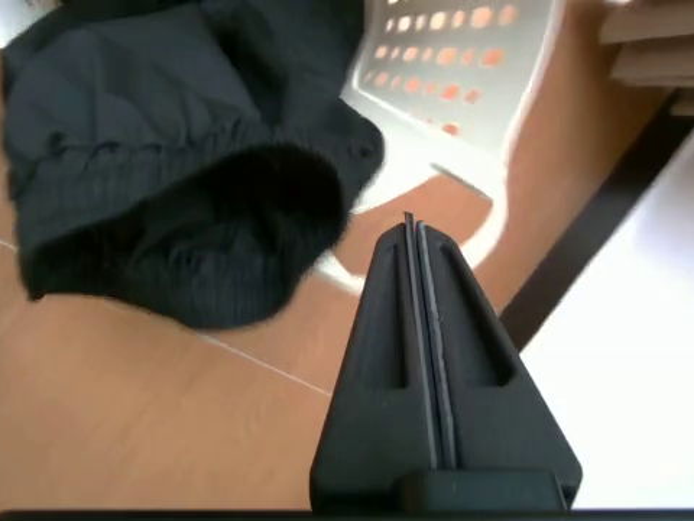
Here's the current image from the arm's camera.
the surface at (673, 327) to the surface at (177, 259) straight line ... 63 centimeters
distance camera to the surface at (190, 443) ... 71 centimeters
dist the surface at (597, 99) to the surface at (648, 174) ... 15 centimeters
